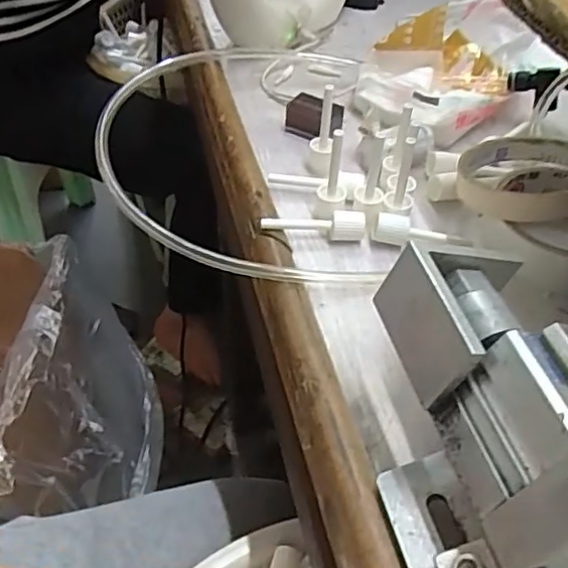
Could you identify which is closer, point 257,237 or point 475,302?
point 475,302

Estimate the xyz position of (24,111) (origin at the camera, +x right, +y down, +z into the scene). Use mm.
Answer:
(-342, -228, 814)

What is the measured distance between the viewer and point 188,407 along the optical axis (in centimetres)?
106.7

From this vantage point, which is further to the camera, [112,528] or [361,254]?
[112,528]

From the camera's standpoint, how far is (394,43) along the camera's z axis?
50.3cm

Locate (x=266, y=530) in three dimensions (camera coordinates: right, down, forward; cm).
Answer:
(-1.2, 17.2, 42.8)

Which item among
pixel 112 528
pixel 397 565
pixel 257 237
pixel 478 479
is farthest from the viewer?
pixel 112 528

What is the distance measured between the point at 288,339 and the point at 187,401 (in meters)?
0.78

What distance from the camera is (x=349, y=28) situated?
60.4cm

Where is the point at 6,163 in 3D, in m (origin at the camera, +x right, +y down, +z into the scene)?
(-0.436, -0.189, 0.967)

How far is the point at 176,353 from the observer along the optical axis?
1086 mm

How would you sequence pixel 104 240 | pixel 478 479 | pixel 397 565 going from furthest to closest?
pixel 104 240
pixel 397 565
pixel 478 479

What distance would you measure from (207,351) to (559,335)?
0.89m

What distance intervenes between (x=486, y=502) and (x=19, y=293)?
0.71 meters

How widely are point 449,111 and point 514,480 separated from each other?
1.030ft

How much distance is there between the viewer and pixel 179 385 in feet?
3.53

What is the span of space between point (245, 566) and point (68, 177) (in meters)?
1.21

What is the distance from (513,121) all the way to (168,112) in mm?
534

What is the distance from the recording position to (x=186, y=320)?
1056mm

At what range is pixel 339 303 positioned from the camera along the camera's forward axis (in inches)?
14.16

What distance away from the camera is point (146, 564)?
0.41m

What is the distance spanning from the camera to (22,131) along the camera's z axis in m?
0.84
